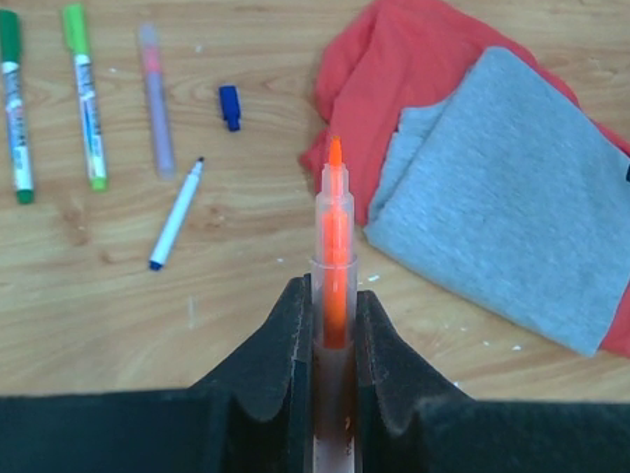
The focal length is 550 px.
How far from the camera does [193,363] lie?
36.3 cm

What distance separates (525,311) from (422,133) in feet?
0.498

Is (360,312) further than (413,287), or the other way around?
(413,287)

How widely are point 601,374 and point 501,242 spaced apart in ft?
0.470

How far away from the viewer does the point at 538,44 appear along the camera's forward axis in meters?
0.495

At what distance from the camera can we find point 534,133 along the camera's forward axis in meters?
0.420

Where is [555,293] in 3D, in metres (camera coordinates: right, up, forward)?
(0.179, -0.042, 0.399)

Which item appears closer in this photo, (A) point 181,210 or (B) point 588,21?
(A) point 181,210

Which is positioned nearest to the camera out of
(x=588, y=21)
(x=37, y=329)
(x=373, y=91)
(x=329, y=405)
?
(x=329, y=405)

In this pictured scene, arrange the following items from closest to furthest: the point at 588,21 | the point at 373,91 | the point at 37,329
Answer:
1. the point at 37,329
2. the point at 373,91
3. the point at 588,21

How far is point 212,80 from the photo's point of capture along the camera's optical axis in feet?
1.360

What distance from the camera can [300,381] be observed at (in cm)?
9.4

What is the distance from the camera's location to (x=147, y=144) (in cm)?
39.2

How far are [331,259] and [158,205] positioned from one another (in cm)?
29.3

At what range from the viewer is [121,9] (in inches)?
16.25

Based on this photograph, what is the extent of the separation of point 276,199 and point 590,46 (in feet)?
1.141

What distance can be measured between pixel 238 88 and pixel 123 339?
0.199 metres

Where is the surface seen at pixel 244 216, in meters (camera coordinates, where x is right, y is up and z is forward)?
(-0.050, 0.015, 0.394)

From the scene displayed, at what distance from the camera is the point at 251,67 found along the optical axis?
1.392 feet

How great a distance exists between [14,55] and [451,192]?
0.318m

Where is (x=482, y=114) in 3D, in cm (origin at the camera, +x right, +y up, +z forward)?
(12.9, 9.5, 41.5)

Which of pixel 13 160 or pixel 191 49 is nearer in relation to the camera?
pixel 13 160

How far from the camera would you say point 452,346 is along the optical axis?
404 millimetres
